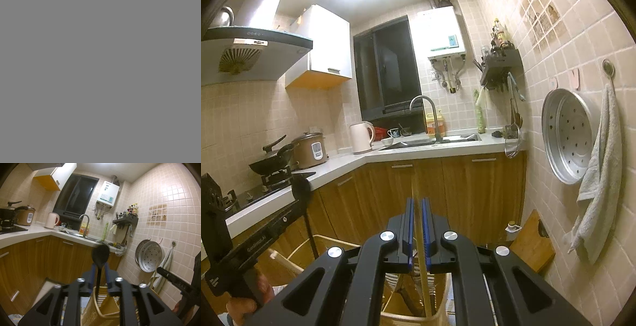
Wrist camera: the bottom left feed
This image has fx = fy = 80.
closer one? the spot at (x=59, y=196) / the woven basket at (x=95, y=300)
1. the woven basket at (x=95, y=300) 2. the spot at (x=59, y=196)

1

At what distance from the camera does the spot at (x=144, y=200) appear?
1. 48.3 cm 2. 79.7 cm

2

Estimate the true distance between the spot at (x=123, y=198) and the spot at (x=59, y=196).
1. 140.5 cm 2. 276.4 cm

1

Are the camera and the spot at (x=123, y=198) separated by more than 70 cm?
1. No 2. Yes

2

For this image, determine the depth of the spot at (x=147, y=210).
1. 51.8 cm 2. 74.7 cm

2

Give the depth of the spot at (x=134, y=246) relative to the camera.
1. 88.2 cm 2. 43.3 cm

1

